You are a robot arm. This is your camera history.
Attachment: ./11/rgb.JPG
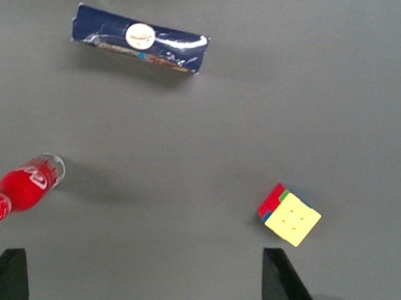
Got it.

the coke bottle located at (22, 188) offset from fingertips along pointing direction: 31.2 centimetres.
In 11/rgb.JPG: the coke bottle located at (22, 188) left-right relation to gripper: Left.
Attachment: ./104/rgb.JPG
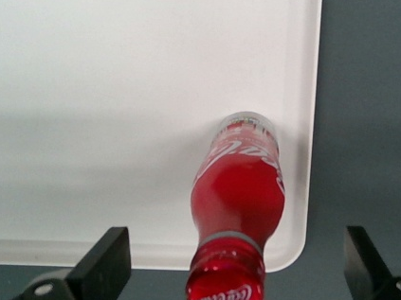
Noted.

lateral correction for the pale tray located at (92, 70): Left by 12.3 centimetres.
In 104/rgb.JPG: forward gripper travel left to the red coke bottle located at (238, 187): 2.3 centimetres.
